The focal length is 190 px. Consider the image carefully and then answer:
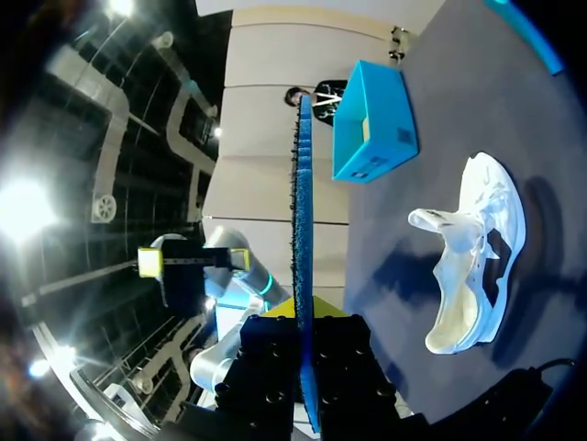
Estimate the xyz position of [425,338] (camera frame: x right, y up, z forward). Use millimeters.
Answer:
(268, -253, 320)

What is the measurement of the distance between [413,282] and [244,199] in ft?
5.187

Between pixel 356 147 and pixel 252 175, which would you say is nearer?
pixel 356 147

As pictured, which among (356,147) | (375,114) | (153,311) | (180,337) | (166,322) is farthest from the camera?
(180,337)

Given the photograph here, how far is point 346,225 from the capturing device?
5.639 ft

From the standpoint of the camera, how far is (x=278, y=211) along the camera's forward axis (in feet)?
5.556

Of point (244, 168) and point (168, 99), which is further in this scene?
point (168, 99)

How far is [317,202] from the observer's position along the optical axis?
5.713 ft

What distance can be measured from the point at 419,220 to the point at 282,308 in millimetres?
181

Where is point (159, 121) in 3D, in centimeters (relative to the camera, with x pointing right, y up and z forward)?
(-312.3, 221.2, 275.9)

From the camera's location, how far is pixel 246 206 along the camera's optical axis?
5.523 feet

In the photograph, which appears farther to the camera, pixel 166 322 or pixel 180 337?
pixel 180 337

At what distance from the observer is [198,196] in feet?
16.025

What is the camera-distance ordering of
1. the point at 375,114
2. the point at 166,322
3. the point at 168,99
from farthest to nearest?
the point at 166,322 > the point at 168,99 > the point at 375,114

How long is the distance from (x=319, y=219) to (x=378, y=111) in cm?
134.0

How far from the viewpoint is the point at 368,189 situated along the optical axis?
734mm

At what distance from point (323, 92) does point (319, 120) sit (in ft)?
1.011

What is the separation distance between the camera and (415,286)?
39.9cm

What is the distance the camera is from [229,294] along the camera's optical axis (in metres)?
1.956

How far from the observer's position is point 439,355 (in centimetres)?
25.6

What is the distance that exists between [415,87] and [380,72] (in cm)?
11.3

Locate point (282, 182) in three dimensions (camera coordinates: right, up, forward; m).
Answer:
(-0.227, 0.410, 1.780)

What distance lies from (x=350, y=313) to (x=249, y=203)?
1.284m
